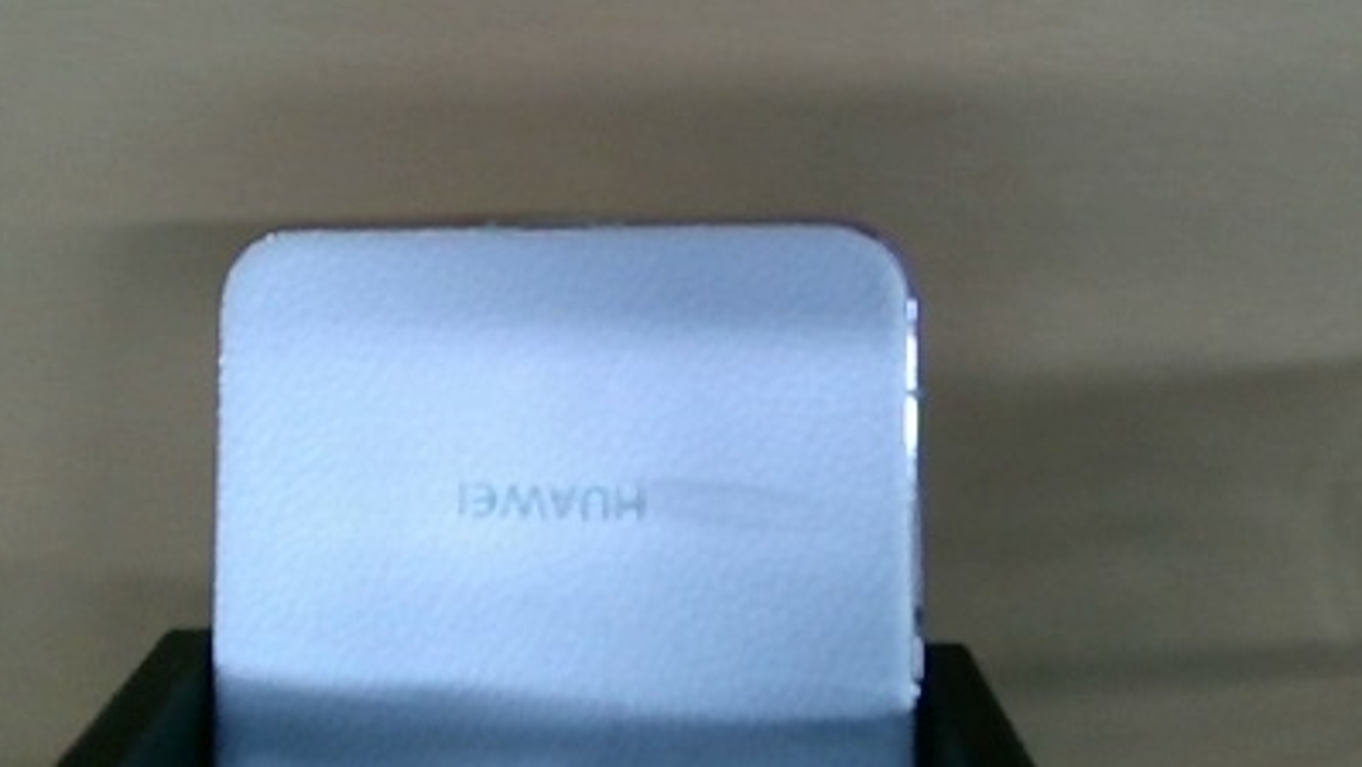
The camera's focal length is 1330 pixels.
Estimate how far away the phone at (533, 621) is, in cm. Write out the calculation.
Physical size ≈ 7.3 cm
Opposite edges: (217, 621), (918, 621)
Apparent size = 918 - 217 = 701 px
Depth = focal length * physical size / apparent size = 1330 * 7.3 / 701 = 13.9 cm
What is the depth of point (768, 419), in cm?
13.6
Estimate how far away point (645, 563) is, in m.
0.14
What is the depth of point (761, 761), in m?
0.13
